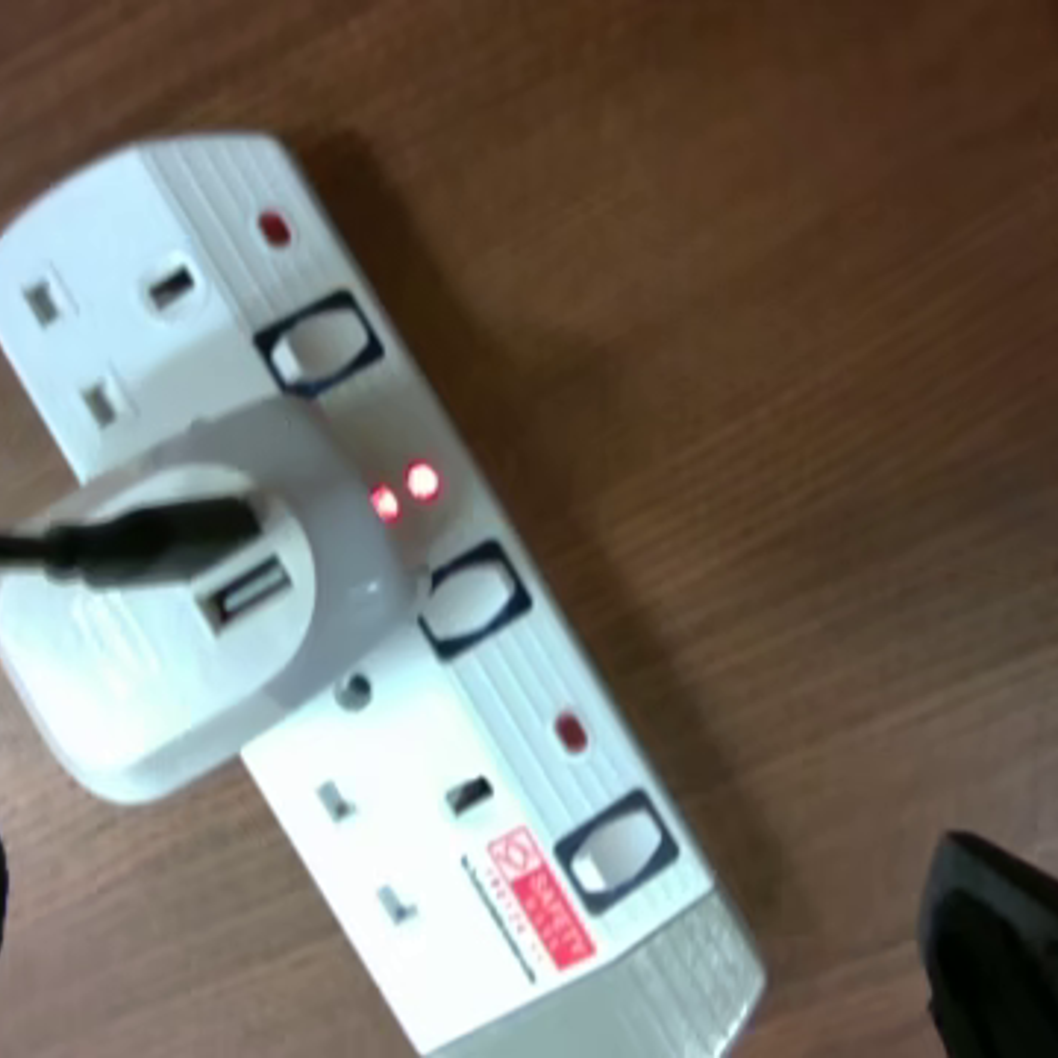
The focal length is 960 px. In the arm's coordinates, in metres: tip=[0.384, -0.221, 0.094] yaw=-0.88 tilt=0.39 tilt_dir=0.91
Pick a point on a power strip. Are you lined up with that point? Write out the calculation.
Power strip: pixel (456, 780)
Where the gripper would land: (503, 698)
Gap right in the image ≈ -0.009 m
Gap up in the image ≈ -0.015 m
Image right, in the arm's axes = (cos(yaw), sin(yaw)) = (cos(-0.88), sin(-0.88)) = (0.637, -0.771)
Image up, in the arm's axes = (-sin(yaw), cos(yaw)) = (0.771, 0.637)
Move = gap right × image right + gap up × image up = -0.009 × (0.637, -0.771) + (-0.015) × (0.771, 0.637) = (-0.017, -0.003) m
Goal = tip + move = (0.384, -0.221) + (-0.017, -0.003) = (0.367, -0.224) m
Distance to move = √((-0.017)² + (-0.003)²) = 0.017 m
Lined up (within 0.02 m)? 0.017 < 0.02, so yes
